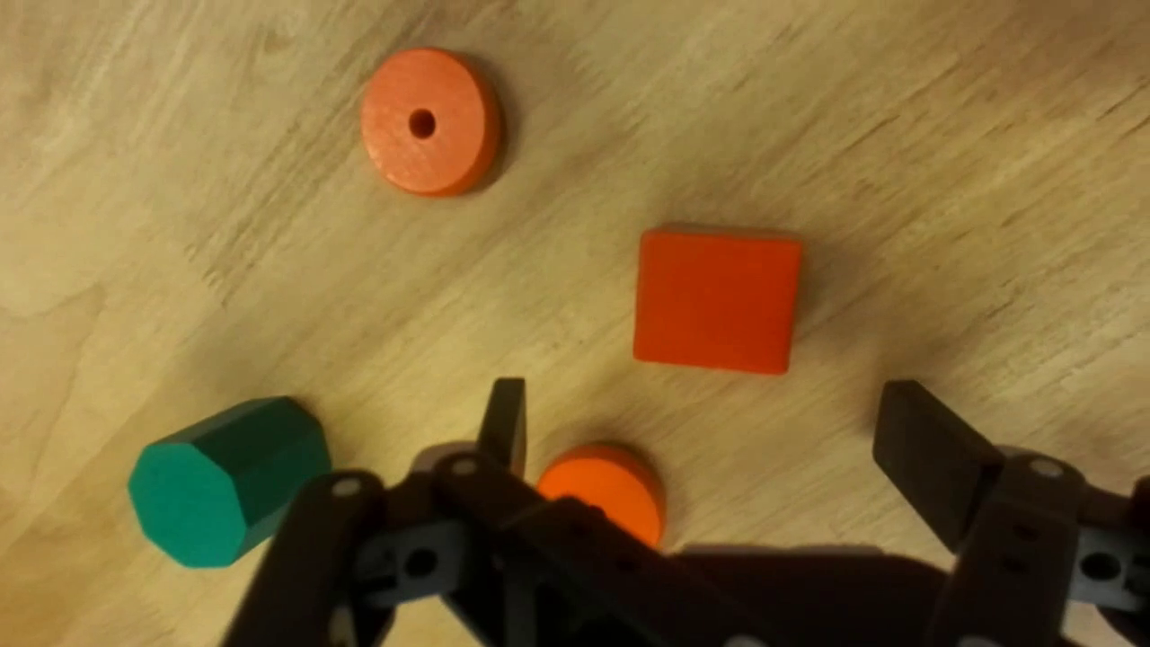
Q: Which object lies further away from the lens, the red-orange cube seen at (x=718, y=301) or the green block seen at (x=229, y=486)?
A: green block
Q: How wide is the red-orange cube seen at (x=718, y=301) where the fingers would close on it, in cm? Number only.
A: 3.2
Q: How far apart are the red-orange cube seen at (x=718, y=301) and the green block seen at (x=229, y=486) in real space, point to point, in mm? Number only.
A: 135
